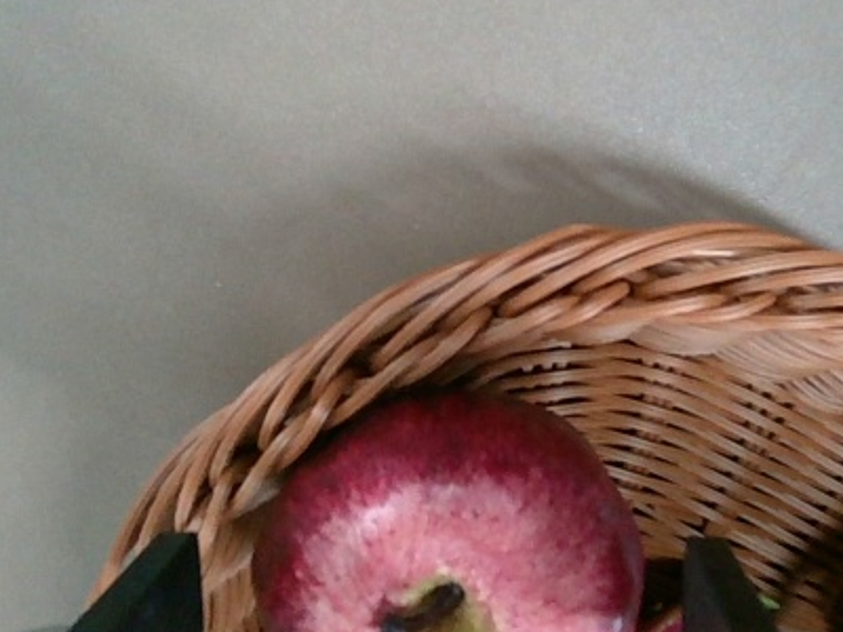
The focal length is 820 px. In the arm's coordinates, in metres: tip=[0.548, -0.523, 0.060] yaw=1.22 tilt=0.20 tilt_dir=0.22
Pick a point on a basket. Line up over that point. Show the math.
Basket: pixel (751, 371)
Spot straight below the gripper: (442, 583)
Error right in the picture ≈ 0.085 m
Error up in the picture ≈ 0.021 m
Picture right, in the arm's axes = (cos(yaw), sin(yaw)) = (cos(1.22), sin(1.22)) = (0.344, 0.939)
Picture up, in the arm's axes = (-sin(yaw), cos(yaw)) = (-0.939, 0.344)
Move = error right × picture right + error up × picture up = 0.085 × (0.344, 0.939) + 0.021 × (-0.939, 0.344) = (0.010, 0.087) m
Target = tip + move = (0.548, -0.523) + (0.010, 0.087) = (0.558, -0.436) m
Distance to move = √(0.010² + 0.087²) = 0.088 m
Lined up before the move (within 0.02 m)? 0.088 ≥ 0.02, so no
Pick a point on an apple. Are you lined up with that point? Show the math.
Apple: pixel (447, 561)
Spot straight below the gripper: (442, 583)
Error right in the picture ≈ 0.001 m
Error up in the picture ≈ 0.017 m
Picture right, in the arm's axes = (cos(yaw), sin(yaw)) = (cos(1.22), sin(1.22)) = (0.344, 0.939)
Picture up, in the arm's axes = (-sin(yaw), cos(yaw)) = (-0.939, 0.344)
Move = error right × picture right + error up × picture up = 0.001 × (0.344, 0.939) + 0.017 × (-0.939, 0.344) = (-0.016, 0.007) m
Target = tip + move = (0.548, -0.523) + (-0.016, 0.007) = (0.532, -0.516) m
Distance to move = √((-0.016)² + 0.007²) = 0.017 m
Lined up (within 0.02 m)? 0.017 < 0.02, so yes
